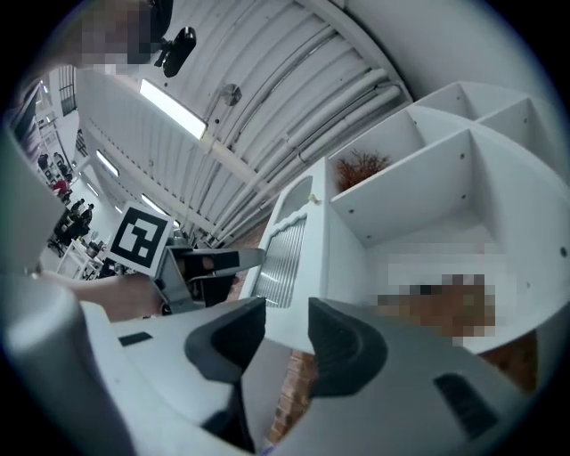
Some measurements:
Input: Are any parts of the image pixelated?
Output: Yes, a few patches of the image are pixelated, including one at the lower right and one near the top left.
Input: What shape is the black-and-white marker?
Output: The black-and-white marker is square.
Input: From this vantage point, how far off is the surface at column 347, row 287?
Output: 0.25 meters.
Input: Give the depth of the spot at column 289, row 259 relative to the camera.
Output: 0.31 meters.
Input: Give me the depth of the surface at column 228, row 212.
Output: 1.95 meters.
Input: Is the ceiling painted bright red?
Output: No, the ceiling is white or light grey.
